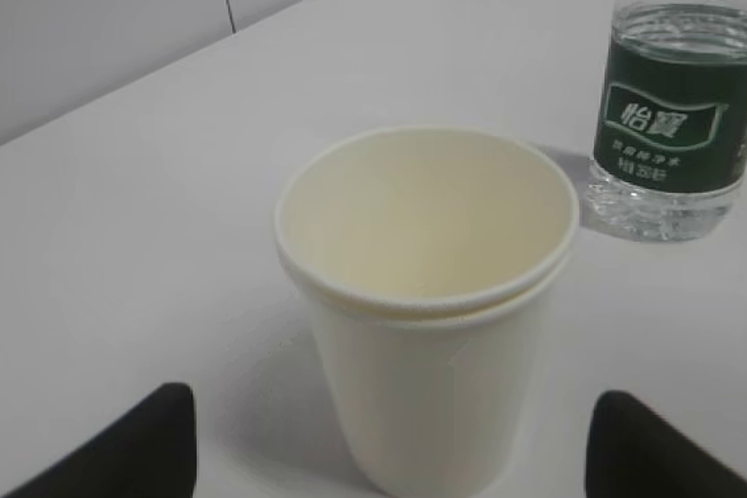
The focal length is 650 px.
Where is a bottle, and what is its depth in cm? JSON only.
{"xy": [684, 99], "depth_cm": 23.9}
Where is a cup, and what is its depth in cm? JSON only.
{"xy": [426, 308], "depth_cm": 12.8}
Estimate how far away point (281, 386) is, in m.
0.228
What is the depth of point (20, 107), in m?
0.393
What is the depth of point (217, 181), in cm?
33.9
